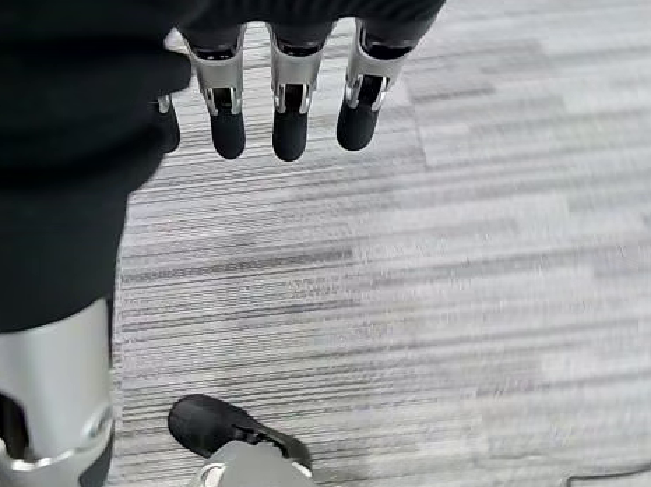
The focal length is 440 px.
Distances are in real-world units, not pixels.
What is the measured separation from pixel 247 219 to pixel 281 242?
60 millimetres

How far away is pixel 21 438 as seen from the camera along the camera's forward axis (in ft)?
0.229

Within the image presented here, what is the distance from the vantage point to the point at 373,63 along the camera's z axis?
5.76 inches

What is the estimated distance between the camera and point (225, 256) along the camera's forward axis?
62.0 centimetres

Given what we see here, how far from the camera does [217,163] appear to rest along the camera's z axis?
0.658 meters

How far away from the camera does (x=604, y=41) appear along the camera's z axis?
0.793 m

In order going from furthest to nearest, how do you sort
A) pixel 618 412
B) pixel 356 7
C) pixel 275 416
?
pixel 618 412, pixel 275 416, pixel 356 7

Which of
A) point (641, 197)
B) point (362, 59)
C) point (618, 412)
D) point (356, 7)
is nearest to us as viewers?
point (356, 7)

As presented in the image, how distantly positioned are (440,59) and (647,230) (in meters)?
0.392

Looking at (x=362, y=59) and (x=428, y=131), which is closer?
(x=362, y=59)

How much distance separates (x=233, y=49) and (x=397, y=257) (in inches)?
20.90

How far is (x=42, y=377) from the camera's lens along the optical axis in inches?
2.51

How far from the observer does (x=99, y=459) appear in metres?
0.090

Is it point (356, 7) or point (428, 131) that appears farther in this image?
point (428, 131)

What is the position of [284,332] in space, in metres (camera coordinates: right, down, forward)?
(-0.057, 0.123, 0.600)

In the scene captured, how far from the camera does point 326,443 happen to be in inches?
22.41

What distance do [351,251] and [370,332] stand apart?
0.383 ft

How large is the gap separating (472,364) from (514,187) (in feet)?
0.884

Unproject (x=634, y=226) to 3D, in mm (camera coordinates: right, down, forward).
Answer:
(437, -23, 707)

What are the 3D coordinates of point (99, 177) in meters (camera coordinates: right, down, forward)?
(-0.029, -0.009, 0.054)

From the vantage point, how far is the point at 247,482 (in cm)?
31.6

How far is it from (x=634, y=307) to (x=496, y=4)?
0.516 m

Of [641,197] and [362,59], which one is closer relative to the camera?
[362,59]
